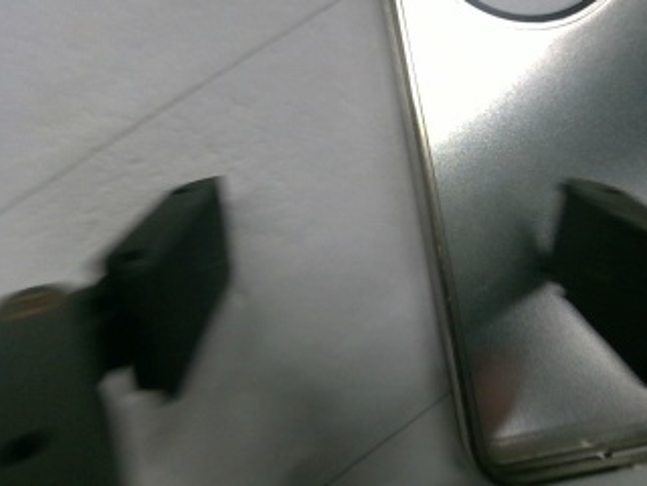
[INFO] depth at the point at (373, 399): 4in.
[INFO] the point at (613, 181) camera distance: 4in.
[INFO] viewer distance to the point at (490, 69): 4in.
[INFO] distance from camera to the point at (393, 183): 4in.
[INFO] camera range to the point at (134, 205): 4in.
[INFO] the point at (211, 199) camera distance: 3in.
